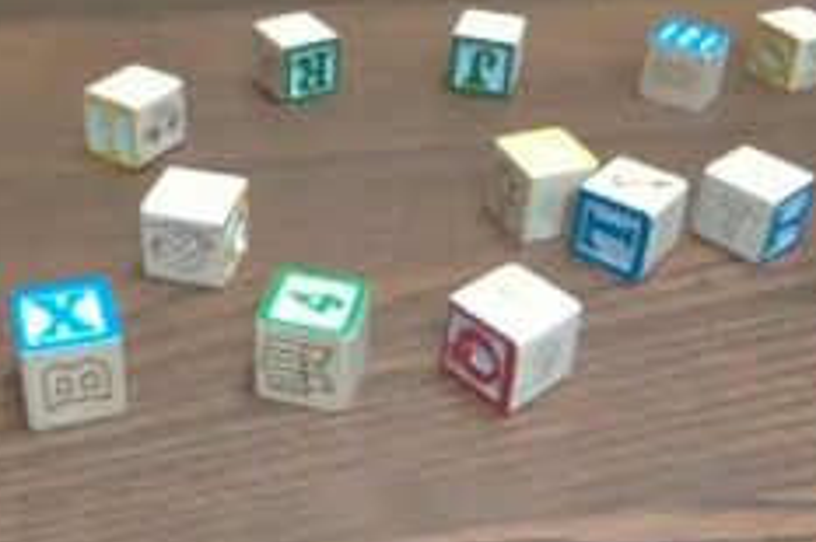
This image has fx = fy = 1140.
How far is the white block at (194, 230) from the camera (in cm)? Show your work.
True size ≈ 4.0 cm
Edge pixels: (194, 169), (194, 281)
Size in pixels = 281 - 169 = 112 px
Distance = focal length × true size / size in pixels = 1140 × 4.0 / 112 = 40.7 cm
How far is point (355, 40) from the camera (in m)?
0.599
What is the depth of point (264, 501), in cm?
32.2
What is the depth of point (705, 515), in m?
0.322
